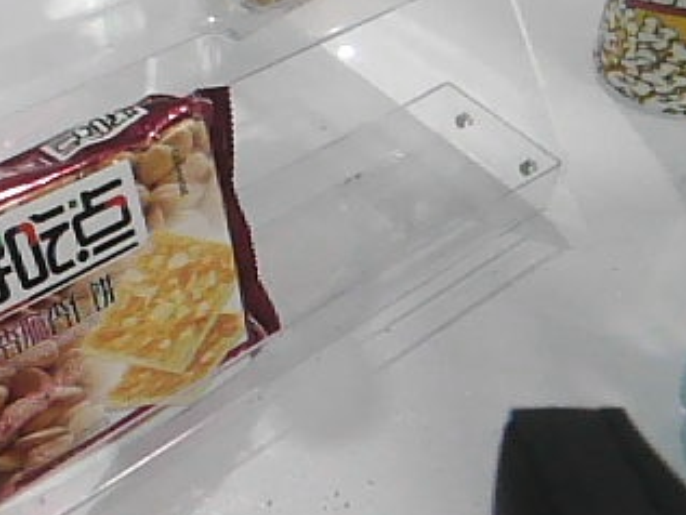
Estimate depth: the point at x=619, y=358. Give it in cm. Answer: Depth: 48 centimeters.
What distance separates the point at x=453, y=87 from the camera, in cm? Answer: Depth: 61 centimeters.
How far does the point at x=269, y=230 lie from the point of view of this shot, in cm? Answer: It's about 52 centimeters away.
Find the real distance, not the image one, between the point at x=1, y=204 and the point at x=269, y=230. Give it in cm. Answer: 19 centimeters
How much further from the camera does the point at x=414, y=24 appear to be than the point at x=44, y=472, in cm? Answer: by 25 centimeters
